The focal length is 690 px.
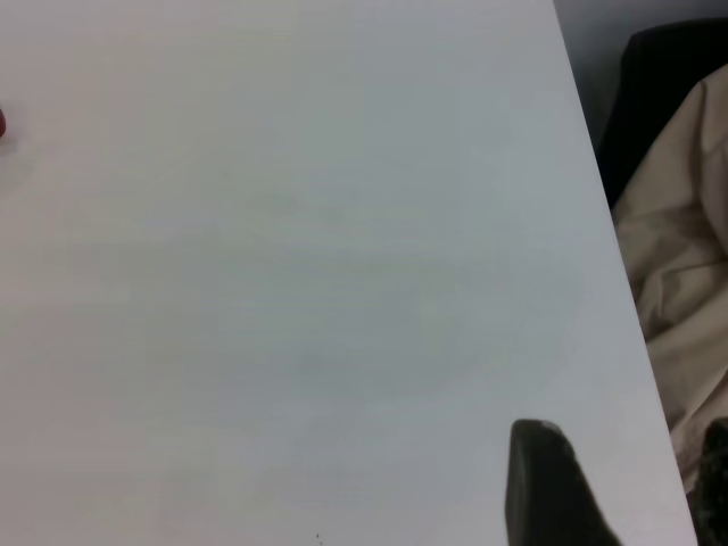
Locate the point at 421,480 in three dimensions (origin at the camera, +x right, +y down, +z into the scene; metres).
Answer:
(0.039, 0.125, 0.431)

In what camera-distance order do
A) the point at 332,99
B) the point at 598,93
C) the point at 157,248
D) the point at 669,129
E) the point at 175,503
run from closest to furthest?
1. the point at 175,503
2. the point at 157,248
3. the point at 332,99
4. the point at 669,129
5. the point at 598,93

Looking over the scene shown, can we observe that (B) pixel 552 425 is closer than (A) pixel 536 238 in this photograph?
Yes

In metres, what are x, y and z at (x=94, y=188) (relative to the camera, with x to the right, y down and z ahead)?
(-0.197, -0.068, 0.523)

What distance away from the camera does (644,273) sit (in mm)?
713

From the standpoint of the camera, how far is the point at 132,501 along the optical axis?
41.2 centimetres

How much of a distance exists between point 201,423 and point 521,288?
0.801 ft

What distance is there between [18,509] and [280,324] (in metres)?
0.190

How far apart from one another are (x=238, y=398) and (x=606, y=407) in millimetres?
244

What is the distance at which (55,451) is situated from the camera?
0.423 m

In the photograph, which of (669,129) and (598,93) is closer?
(669,129)

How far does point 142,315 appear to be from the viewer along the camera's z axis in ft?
1.552

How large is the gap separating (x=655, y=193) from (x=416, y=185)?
0.317 metres

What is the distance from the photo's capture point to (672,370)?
25.35 inches

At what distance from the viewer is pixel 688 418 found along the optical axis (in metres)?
0.615

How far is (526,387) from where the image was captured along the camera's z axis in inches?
18.44

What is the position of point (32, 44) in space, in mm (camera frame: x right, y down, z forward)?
(-275, -198, 591)

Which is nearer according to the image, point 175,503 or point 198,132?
point 175,503

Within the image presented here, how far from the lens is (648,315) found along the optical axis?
69.4cm

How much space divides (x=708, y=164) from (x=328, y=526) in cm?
52.3

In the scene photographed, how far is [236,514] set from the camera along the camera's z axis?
0.412 m

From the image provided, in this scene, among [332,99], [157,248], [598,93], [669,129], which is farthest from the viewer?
[598,93]

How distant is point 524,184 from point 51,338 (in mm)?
368
